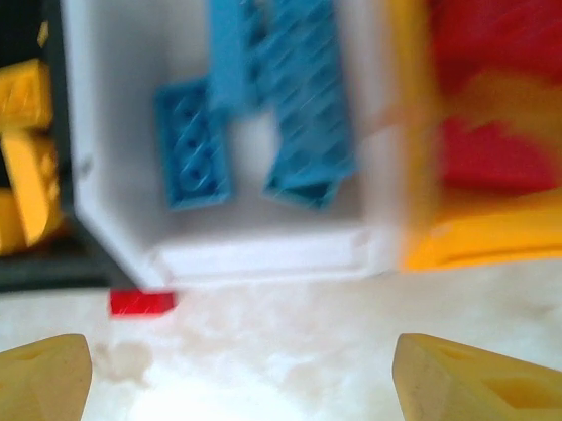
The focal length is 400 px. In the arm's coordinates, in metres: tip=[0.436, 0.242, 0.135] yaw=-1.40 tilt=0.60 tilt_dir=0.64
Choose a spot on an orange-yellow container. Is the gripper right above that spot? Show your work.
Orange-yellow container: pixel (457, 227)
Where the gripper would land: (308, 287)
Gap right in the image ~ 0.063 m
Gap up in the image ~ 0.030 m
Image right, in the arm's axes = (cos(yaw), sin(yaw)) = (cos(-1.40), sin(-1.40)) = (0.170, -0.985)
Image up, in the arm's axes = (-sin(yaw), cos(yaw)) = (0.985, 0.170)
Move = gap right * image right + gap up * image up = 0.063 * (0.170, -0.985) + 0.030 * (0.985, 0.170) = (0.040, -0.057) m
New position = tip + move = (0.436, 0.242) + (0.040, -0.057) = (0.476, 0.185) m
Length of the move = sqrt(0.040**2 + (-0.057)**2) = 0.070 m
Lined up (within 0.02 m)? 0.070 >= 0.02, so no
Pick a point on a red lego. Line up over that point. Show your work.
Red lego: pixel (125, 303)
Where the gripper would land: (308, 287)
Gap right in the image ~ -0.095 m
Gap up in the image ~ -0.009 m
Image right, in the arm's axes = (cos(yaw), sin(yaw)) = (cos(-1.40), sin(-1.40)) = (0.170, -0.985)
Image up, in the arm's axes = (-sin(yaw), cos(yaw)) = (0.985, 0.170)
Move = gap right * image right + gap up * image up = -0.095 * (0.170, -0.985) + (-0.009) * (0.985, 0.170) = (-0.025, 0.092) m
New position = tip + move = (0.436, 0.242) + (-0.025, 0.092) = (0.411, 0.334) m
Length of the move = sqrt((-0.025)**2 + 0.092**2) = 0.095 m
Already lined up (within 0.02 m)? 0.095 >= 0.02, so no
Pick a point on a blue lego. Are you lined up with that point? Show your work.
Blue lego: pixel (191, 131)
Where the gripper would land: (308, 287)
Gap right in the image ~ -0.054 m
Gap up in the image ~ 0.080 m
Image right, in the arm's axes = (cos(yaw), sin(yaw)) = (cos(-1.40), sin(-1.40)) = (0.170, -0.985)
Image up, in the arm's axes = (-sin(yaw), cos(yaw)) = (0.985, 0.170)
Move = gap right * image right + gap up * image up = -0.054 * (0.170, -0.985) + 0.080 * (0.985, 0.170) = (0.070, 0.067) m
New position = tip + move = (0.436, 0.242) + (0.070, 0.067) = (0.506, 0.309) m
Length of the move = sqrt(0.070**2 + 0.067**2) = 0.097 m
Lined up (within 0.02 m)? 0.097 >= 0.02, so no
